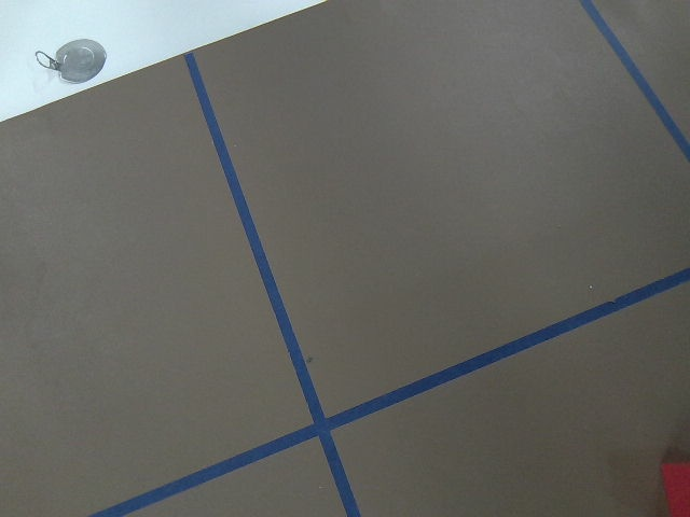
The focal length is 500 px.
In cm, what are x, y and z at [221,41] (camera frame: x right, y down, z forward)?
(-13.0, -23.0, 52.5)

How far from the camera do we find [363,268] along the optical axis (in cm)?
44.8

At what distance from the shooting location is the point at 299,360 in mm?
430

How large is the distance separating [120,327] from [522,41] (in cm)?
47.5

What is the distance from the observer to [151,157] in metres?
0.492

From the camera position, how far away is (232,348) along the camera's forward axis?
0.436 metres

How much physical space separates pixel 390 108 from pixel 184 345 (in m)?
0.295

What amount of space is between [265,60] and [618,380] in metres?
0.444

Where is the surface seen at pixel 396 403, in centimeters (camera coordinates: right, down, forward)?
(4.2, 11.9, 41.6)

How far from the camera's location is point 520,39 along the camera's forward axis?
1.648 feet

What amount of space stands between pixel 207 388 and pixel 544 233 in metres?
0.326

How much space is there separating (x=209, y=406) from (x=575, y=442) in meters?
0.301

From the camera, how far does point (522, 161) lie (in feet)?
1.531

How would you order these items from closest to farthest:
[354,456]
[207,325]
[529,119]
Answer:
[354,456]
[207,325]
[529,119]

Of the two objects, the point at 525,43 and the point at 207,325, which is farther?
the point at 525,43

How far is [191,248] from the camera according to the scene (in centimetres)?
46.4

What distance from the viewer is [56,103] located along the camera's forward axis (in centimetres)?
51.6

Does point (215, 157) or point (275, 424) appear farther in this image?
point (215, 157)

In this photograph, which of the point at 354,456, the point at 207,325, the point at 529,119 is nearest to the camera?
the point at 354,456

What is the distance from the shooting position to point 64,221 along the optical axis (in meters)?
0.479

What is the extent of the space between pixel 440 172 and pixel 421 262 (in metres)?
0.089

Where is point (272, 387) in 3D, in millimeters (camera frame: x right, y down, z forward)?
(-62, 108, 426)

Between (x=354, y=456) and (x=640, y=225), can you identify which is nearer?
(x=354, y=456)
